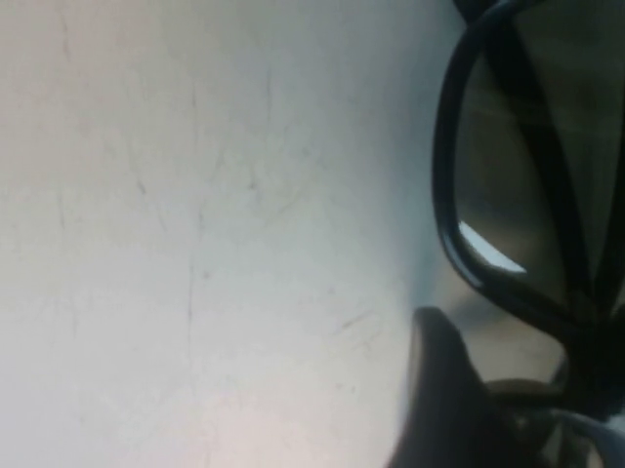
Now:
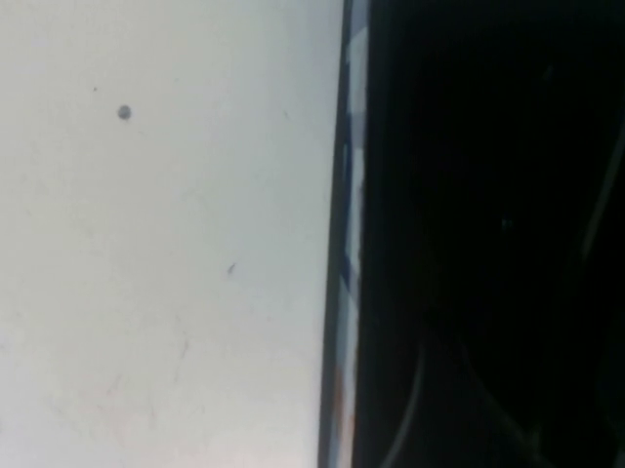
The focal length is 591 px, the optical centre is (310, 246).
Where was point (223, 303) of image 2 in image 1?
out of view
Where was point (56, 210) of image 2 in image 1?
out of view
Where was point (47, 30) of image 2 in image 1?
out of view
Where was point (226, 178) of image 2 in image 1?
out of view
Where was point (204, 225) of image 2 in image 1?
out of view
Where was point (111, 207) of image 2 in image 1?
out of view
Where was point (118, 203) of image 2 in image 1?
out of view
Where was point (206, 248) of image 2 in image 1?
out of view
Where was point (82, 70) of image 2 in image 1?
out of view
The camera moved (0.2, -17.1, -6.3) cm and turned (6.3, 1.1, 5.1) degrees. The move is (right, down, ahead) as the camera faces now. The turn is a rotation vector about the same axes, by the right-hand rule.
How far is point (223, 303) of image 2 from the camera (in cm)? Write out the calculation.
Match in image 1: out of view, so can't triangulate
Estimated depth ≈ 15.5 cm
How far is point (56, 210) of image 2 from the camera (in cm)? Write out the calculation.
Match in image 1: out of view, so can't triangulate
Estimated depth ≈ 14.8 cm
